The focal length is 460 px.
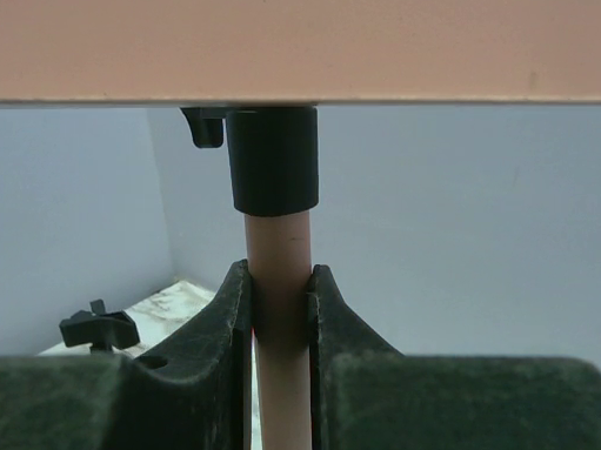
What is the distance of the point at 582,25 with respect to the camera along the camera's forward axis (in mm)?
77

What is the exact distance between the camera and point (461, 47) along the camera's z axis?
0.079 metres

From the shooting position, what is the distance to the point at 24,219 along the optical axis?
0.734m

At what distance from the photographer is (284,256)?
123 millimetres

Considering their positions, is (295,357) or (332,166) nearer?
(295,357)

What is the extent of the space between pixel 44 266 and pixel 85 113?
0.266 m

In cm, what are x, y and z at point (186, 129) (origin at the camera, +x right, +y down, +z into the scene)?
(-20.2, -16.9, 81.7)

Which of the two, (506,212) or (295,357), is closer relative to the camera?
(295,357)

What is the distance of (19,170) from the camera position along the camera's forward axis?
71.2 cm

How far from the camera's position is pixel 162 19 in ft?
0.265

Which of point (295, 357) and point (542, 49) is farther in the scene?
point (295, 357)

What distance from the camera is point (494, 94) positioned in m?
0.080

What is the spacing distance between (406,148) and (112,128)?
1.754ft

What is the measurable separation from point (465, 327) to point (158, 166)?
24.96 inches

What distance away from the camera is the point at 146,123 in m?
0.867

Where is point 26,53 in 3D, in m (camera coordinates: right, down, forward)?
(-0.050, -0.031, 0.083)

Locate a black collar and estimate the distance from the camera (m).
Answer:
(274,159), 0.114 m
